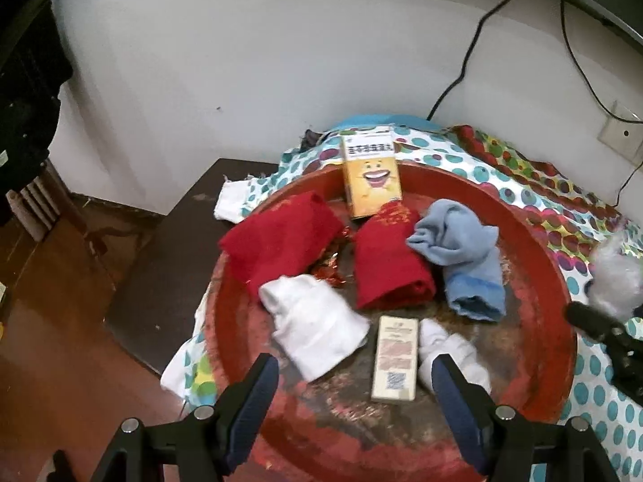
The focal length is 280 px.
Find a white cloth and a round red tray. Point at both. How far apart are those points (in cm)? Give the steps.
White cloth: at (317, 329), depth ≈ 17.8 cm
Round red tray: at (352, 449), depth ≈ 17.3 cm
Gap across the image ≈ 9.4 cm
Depth gap = 17.8 − 17.3 = 0.5 cm
Straight-line distance = √(gap across the image² + depth gap²) = √(9.4² + 0.5²) = 9.4 cm
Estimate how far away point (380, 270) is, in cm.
21.2
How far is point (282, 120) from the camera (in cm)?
46.5
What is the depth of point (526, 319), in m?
0.231
